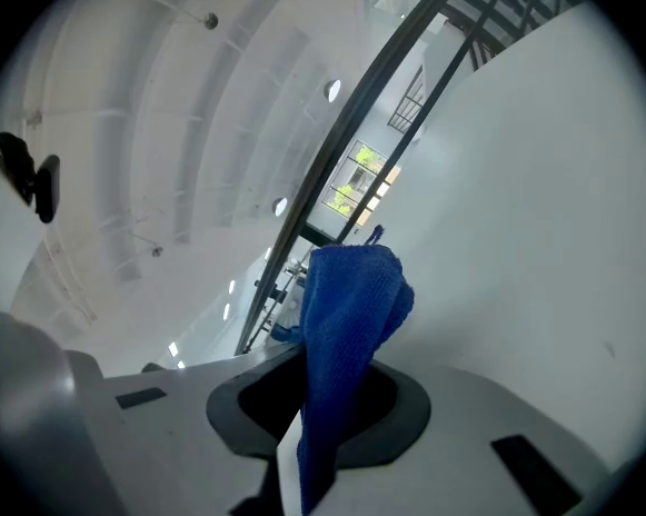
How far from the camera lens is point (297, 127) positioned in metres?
4.33

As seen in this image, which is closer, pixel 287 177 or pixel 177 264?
pixel 177 264

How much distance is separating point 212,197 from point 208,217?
500mm

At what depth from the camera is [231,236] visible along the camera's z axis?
4.25m

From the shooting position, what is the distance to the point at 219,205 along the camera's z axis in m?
3.63

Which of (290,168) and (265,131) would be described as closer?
(265,131)

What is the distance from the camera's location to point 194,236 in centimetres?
326.4

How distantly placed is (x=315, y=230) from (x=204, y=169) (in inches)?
140.15

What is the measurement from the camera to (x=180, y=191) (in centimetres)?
253.1

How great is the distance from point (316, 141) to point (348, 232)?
247.68 inches

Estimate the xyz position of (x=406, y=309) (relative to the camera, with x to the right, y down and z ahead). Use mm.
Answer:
(47, 29, 87)

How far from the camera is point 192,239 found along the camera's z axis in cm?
325.9

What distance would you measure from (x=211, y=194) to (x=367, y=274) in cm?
430.1

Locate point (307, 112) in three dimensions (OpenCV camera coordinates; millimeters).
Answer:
(-470, -4411, 4194)

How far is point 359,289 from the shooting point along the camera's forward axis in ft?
0.27

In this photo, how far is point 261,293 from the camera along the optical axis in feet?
2.94

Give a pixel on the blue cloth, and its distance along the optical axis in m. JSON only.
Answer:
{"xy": [351, 305], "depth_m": 0.080}
